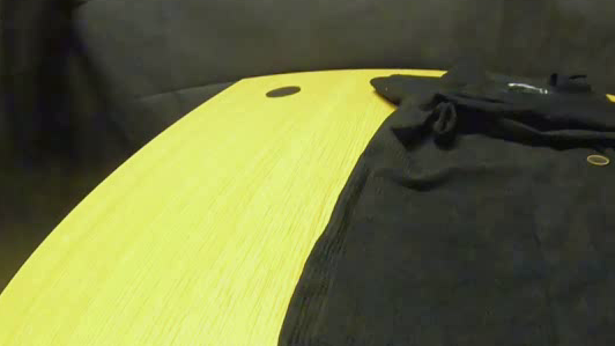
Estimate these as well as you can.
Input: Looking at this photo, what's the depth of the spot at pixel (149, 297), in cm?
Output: 20.5
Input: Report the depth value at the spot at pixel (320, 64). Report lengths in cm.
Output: 70.0
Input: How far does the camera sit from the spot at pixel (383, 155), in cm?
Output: 29.6
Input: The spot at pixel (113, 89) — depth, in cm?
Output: 79.4
